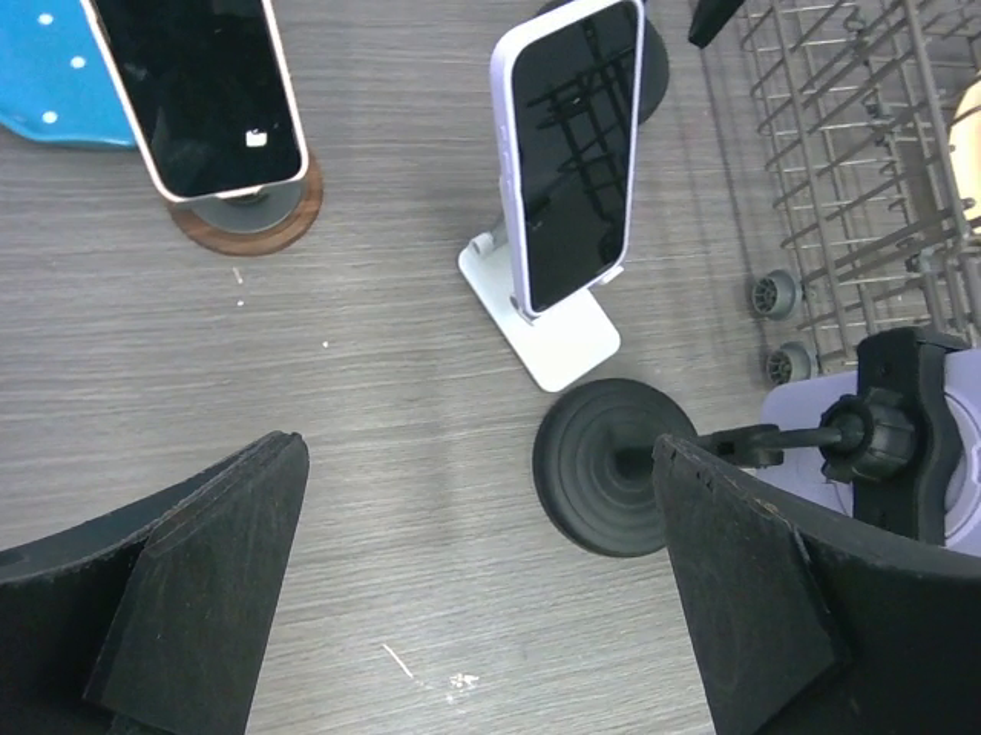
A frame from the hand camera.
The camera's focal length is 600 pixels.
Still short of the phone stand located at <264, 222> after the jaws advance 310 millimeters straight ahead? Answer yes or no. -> no
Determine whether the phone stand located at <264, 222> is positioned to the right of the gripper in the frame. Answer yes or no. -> no
